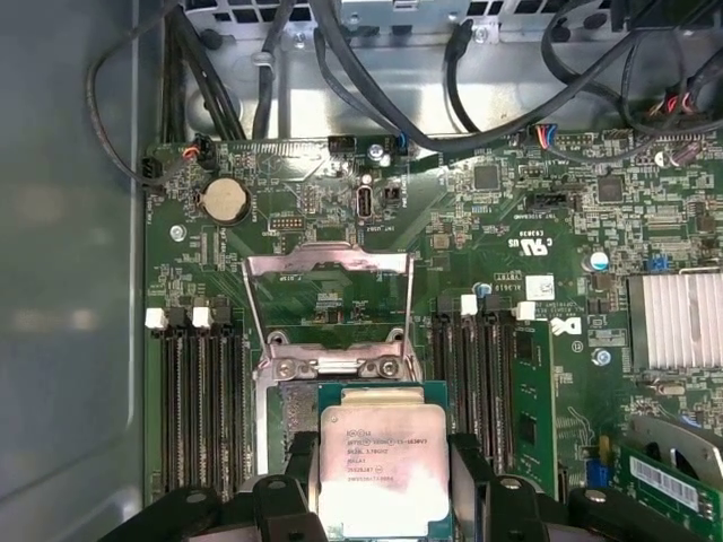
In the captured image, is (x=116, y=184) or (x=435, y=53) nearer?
(x=116, y=184)

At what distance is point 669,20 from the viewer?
0.544 ft

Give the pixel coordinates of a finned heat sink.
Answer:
(678, 318)

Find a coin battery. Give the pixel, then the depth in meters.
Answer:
(225, 200), 0.206 meters

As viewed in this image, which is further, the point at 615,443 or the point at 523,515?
the point at 615,443

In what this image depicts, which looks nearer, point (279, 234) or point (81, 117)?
point (81, 117)

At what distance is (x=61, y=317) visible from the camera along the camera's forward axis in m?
0.156

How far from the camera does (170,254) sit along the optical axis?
0.693ft

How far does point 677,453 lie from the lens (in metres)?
0.154

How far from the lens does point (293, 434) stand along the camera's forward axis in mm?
201

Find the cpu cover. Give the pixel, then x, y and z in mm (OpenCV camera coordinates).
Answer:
[328,263], at (-14, -6, 210)

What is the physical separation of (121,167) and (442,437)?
0.165 metres

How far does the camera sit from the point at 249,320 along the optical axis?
208 mm

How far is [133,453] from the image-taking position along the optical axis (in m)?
0.199

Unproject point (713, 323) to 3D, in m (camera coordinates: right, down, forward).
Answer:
(0.156, 0.021, 0.196)

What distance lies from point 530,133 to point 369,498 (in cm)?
16.4

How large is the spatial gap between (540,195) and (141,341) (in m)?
0.193

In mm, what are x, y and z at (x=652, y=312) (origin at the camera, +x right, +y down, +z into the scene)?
(130, 16, 196)

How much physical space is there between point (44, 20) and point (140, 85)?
6.2 cm

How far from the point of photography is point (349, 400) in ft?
0.506
